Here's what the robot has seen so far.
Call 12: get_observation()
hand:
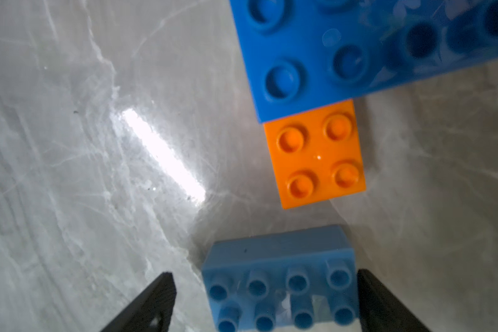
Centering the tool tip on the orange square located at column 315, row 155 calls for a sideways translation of 0.8 inches to the right.
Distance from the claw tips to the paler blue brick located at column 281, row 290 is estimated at 0.5 inches.
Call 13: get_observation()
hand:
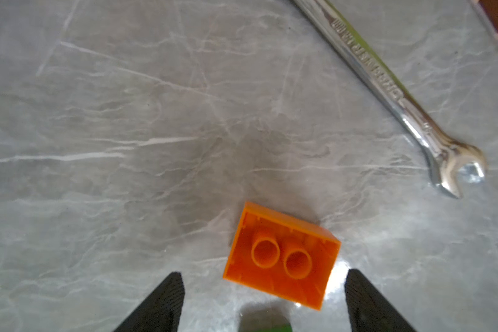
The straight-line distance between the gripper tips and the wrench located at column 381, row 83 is 4.6 inches.
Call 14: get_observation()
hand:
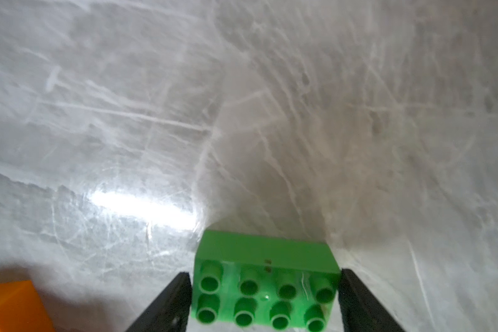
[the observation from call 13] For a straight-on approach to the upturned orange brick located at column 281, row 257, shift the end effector 0.4 inches to the right and 0.1 inches up.
